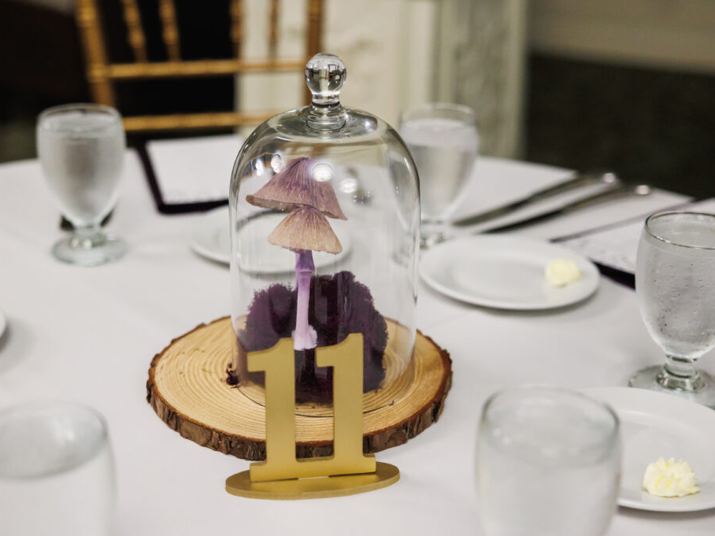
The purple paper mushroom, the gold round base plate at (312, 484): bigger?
the purple paper mushroom
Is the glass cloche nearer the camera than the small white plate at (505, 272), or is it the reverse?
the glass cloche
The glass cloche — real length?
approx. 28.7 cm
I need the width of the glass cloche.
approx. 14.8 cm
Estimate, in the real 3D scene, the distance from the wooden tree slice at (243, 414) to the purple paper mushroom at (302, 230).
approx. 15.2 cm
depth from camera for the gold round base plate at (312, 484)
approx. 95.9 cm
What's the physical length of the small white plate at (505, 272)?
approx. 17.7 cm
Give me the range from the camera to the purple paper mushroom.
approx. 100.2 cm
